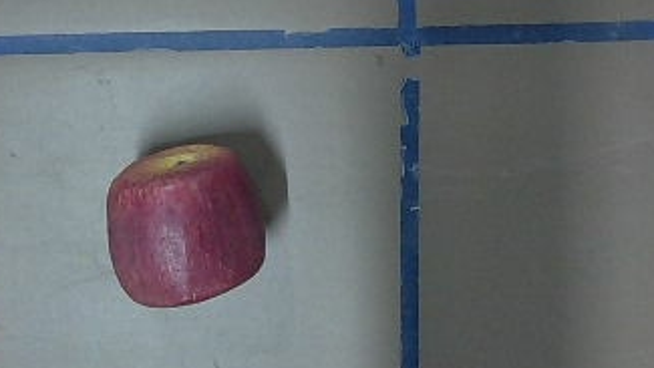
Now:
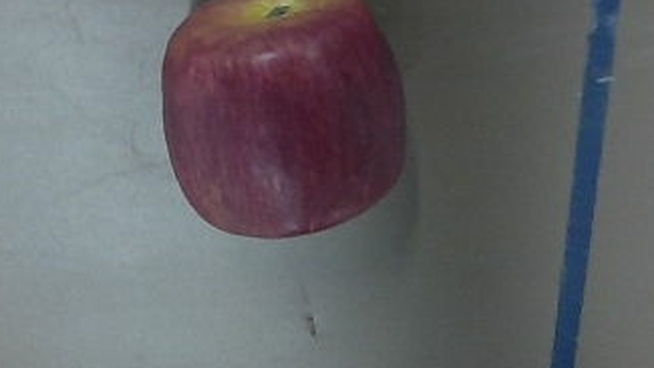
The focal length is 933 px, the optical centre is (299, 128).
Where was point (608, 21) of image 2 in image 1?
[412, 168]
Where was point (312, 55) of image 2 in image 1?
[193, 187]
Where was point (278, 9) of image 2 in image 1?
[180, 161]
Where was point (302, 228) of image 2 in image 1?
[188, 299]
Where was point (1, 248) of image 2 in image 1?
[5, 335]
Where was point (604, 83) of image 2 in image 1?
[414, 211]
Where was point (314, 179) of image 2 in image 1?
[194, 265]
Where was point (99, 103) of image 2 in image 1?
[74, 230]
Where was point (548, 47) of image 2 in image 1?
[374, 187]
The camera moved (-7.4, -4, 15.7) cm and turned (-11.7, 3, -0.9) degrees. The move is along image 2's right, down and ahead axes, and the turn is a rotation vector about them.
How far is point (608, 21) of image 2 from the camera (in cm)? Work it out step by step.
Match in image 1: (412, 168)
Lens distortion: small
With the camera's turn undone = (412, 168) rotated by (11.7, -3, 0.9) degrees = (364, -22)
Shift in x = 364 - 608 = -244 px
Pixels from centre = 364 - 299 = 65 px
Depth = (focal length * move right - pixels from centre * move ahead) / shift = (933 * (-7.4) - 65 * 15.7) / (-244) = (-6904.2 - 1020.5) / (-244) = -7924.7 / (-244) = 32.5 cm
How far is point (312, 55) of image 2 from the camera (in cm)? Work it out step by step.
Match in image 1: (193, 187)
Lens distortion: small
With the camera's turn undone = (193, 187) rotated by (11.7, -3, 0.9) degrees = (143, -7)
Shift in x = 143 - 312 = -169 px
Pixels from centre = 143 - 299 = -156 px
Depth = (focal length * move right - pixels from centre * move ahead) / shift = (933 * (-7.4) - (-156) * 15.7) / (-169) = (-6904.2 - (-2449.2)) / (-169) = -4455 / (-169) = 26.4 cm
